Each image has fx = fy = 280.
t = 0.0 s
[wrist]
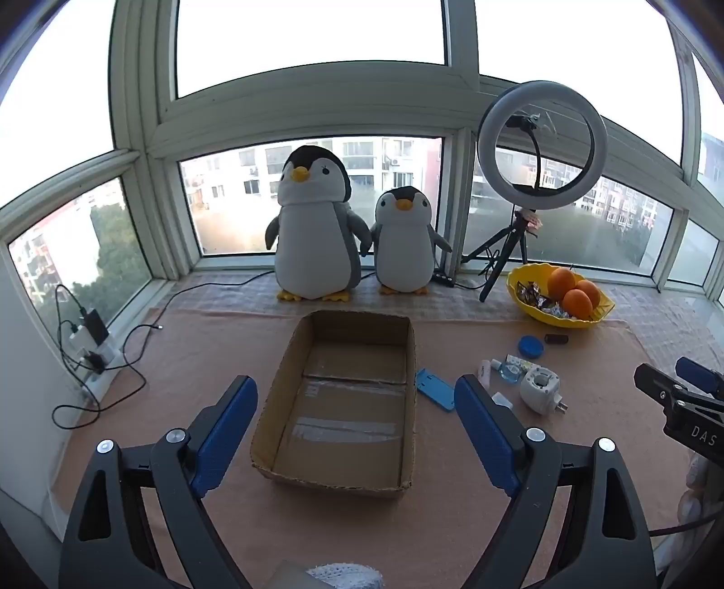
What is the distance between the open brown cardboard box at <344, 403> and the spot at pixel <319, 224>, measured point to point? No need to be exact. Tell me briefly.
roughly 31 centimetres
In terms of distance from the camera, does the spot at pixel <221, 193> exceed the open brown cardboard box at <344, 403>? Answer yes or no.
yes
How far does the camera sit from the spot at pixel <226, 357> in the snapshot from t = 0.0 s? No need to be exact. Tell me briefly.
Estimated at 44 centimetres.
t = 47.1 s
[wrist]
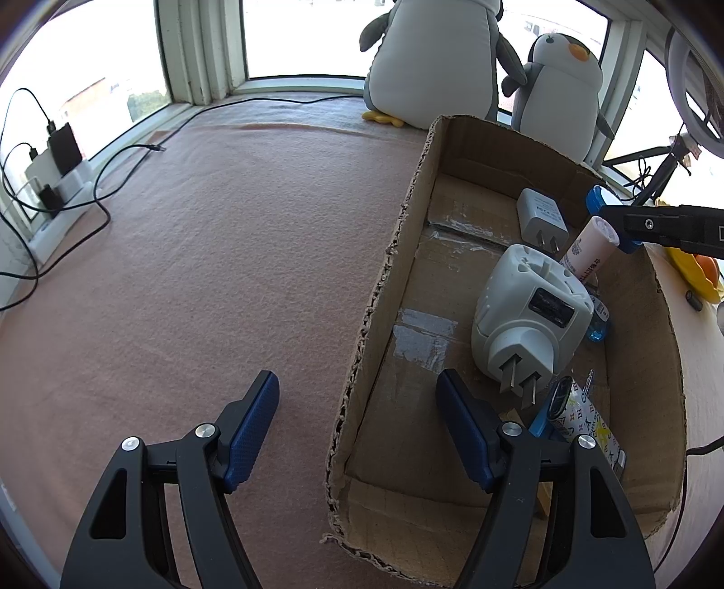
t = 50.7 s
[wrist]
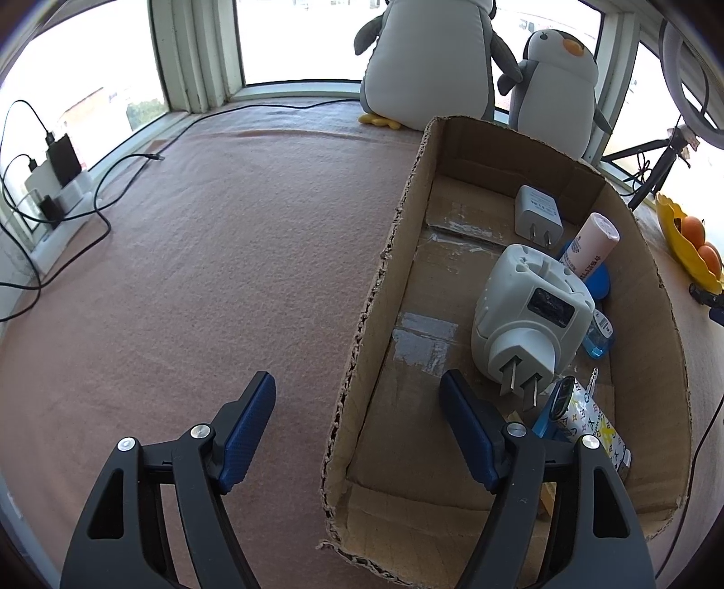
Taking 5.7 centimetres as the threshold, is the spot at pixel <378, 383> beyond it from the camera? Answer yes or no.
yes
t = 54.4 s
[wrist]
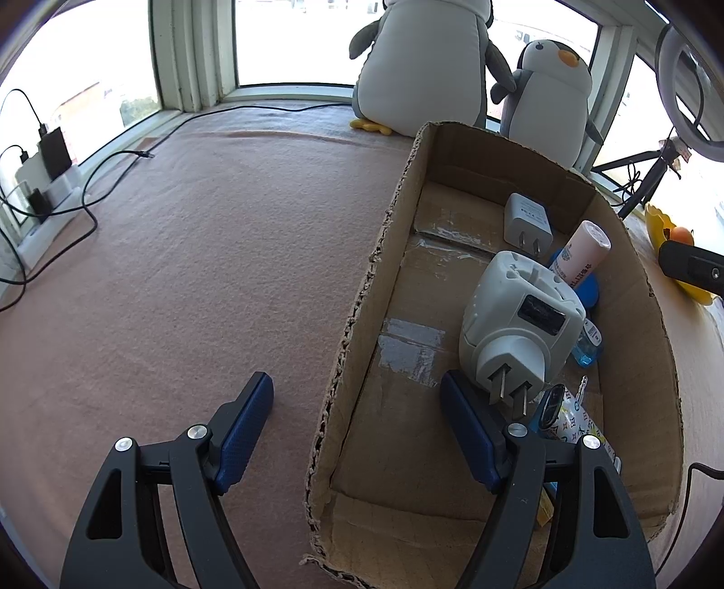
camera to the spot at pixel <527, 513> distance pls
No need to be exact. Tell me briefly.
Close to 4 centimetres.
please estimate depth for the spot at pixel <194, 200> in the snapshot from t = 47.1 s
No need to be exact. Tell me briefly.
I'd estimate 20 centimetres.
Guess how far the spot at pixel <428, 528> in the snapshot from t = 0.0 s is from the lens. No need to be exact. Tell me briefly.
22 centimetres or so.
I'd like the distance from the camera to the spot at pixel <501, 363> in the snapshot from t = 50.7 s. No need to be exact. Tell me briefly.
It's roughly 10 centimetres from the lens.
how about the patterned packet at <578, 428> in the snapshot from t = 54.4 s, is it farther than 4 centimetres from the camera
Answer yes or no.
yes
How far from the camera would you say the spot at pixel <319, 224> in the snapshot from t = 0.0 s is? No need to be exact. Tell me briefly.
Somewhere near 49 centimetres.
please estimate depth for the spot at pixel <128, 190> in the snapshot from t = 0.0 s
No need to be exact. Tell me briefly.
The spot at pixel <128, 190> in the snapshot from t = 0.0 s sits about 47 centimetres away.
